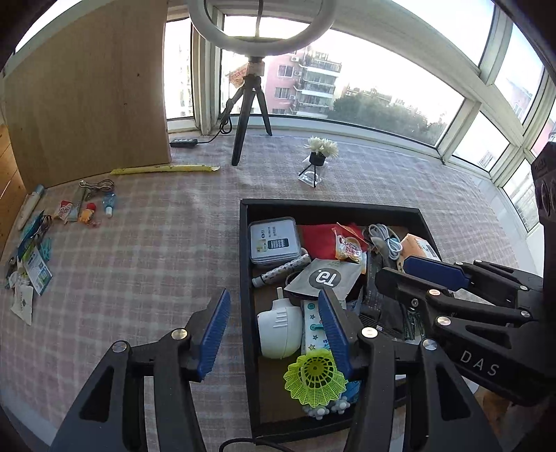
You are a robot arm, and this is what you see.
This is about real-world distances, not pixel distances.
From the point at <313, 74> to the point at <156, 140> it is 40 centimetres.
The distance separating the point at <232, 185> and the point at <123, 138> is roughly 26 centimetres.
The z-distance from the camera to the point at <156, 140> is 35 centimetres.
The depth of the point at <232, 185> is 37 centimetres.
